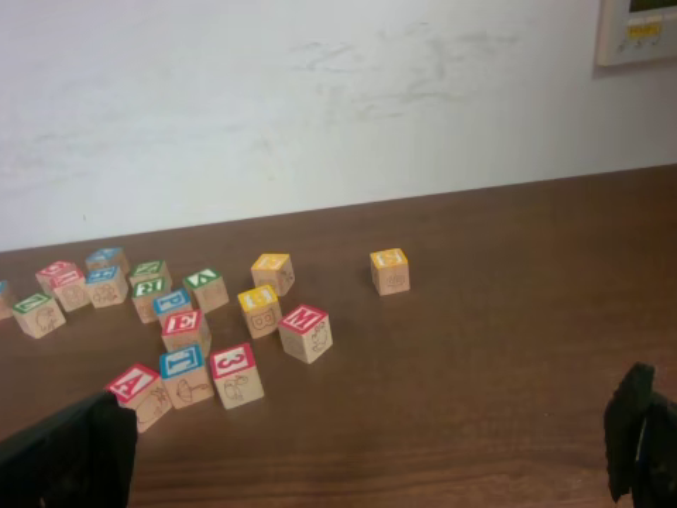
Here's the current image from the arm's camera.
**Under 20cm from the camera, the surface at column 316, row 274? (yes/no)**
no

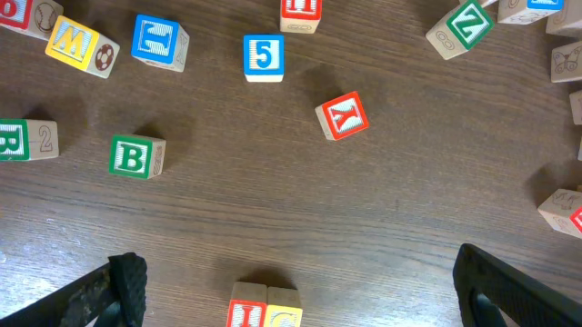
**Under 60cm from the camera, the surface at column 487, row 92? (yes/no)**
yes

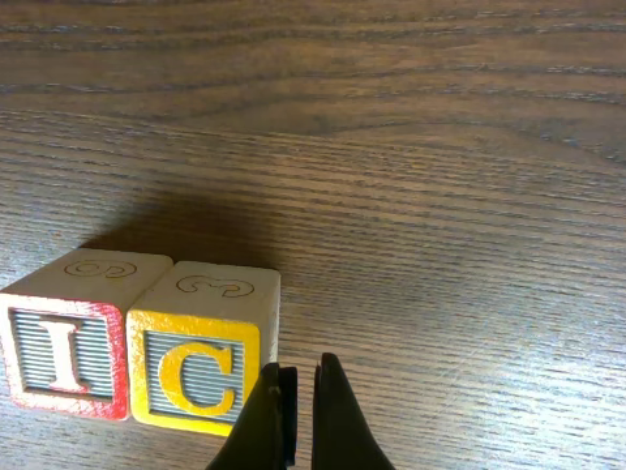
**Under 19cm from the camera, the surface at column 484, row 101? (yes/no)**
yes

